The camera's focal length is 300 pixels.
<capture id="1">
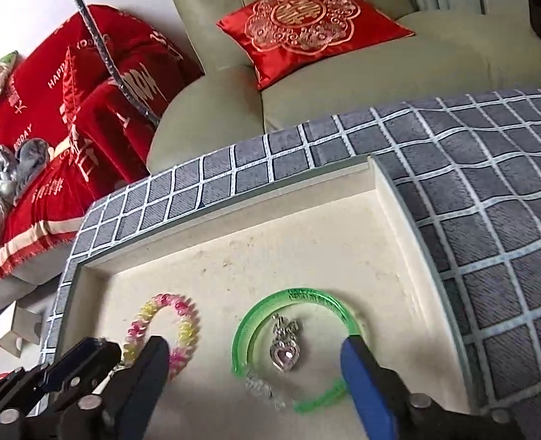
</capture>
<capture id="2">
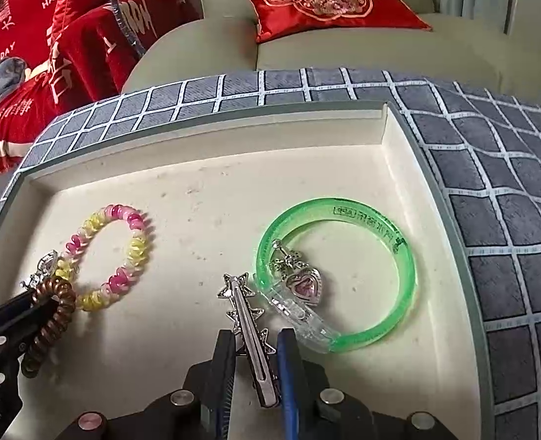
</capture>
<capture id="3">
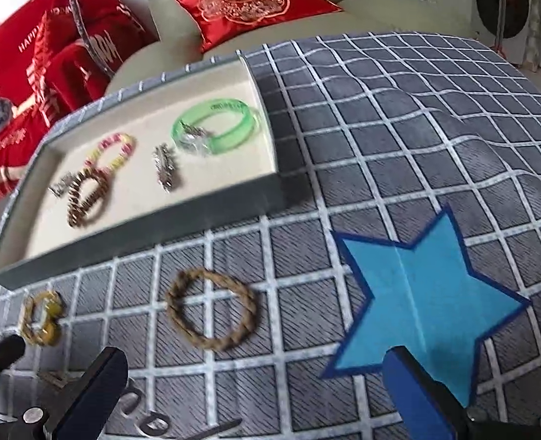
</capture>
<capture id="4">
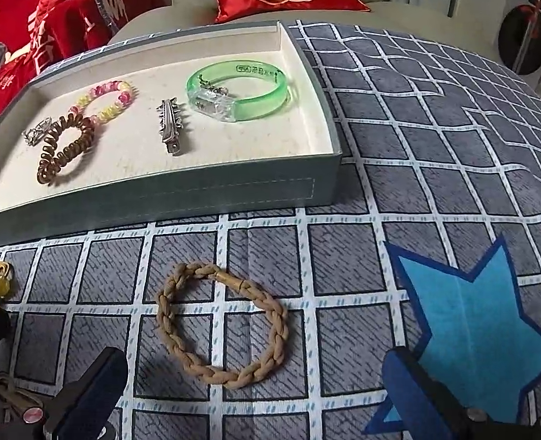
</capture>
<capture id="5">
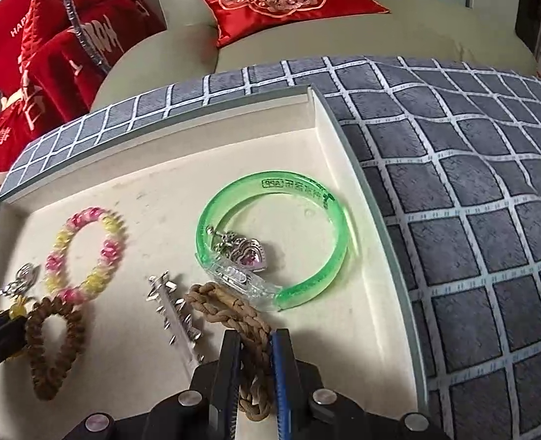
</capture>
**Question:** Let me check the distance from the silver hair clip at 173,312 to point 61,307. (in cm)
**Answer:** Approximately 7 cm.

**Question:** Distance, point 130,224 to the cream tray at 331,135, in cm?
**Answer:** Approximately 13 cm.

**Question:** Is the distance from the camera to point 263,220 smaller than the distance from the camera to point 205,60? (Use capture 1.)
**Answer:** Yes.

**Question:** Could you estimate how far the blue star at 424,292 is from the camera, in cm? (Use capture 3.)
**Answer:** Approximately 15 cm.

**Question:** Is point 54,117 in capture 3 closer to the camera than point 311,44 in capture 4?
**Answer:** No.

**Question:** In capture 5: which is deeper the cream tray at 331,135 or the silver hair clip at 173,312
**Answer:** The cream tray.

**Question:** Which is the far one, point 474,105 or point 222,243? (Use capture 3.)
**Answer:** Point 474,105.

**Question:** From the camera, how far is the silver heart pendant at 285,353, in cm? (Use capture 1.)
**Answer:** Approximately 16 cm.

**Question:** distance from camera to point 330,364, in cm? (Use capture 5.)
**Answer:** Approximately 12 cm.

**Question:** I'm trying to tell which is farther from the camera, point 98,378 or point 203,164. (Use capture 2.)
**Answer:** Point 203,164.

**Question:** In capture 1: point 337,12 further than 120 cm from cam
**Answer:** No.

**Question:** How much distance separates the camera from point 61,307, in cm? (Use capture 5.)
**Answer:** Approximately 14 cm.

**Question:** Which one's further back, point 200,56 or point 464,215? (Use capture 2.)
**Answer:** Point 200,56.

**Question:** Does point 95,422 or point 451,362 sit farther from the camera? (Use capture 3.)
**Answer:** Point 451,362.

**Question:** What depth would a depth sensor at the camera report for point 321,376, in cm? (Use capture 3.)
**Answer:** Approximately 14 cm.

